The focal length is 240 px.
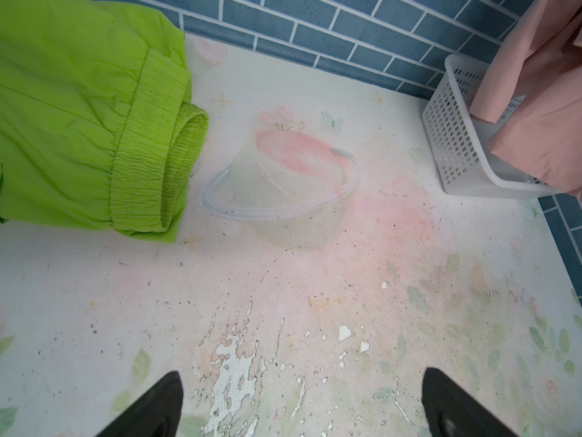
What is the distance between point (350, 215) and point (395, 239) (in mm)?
93

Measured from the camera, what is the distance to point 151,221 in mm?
275

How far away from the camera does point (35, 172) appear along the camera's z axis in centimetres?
24.6

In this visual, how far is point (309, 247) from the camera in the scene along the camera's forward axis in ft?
1.17

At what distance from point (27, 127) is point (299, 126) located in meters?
0.33

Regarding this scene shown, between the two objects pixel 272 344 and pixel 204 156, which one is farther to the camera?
pixel 204 156

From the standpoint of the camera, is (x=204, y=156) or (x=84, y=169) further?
(x=204, y=156)

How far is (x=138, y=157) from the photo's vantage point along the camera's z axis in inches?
11.30

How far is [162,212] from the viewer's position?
0.30m

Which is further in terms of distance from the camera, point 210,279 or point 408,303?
point 408,303

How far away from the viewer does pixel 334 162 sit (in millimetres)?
433

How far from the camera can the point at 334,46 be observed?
500 mm

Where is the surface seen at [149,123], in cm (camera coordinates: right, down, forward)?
(-16.0, -9.9, 29.6)

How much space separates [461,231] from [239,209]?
0.44 metres

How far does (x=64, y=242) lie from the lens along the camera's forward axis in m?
0.27

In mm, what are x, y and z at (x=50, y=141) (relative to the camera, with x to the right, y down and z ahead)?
(-231, -69, 254)

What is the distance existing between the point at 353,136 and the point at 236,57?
0.24 m
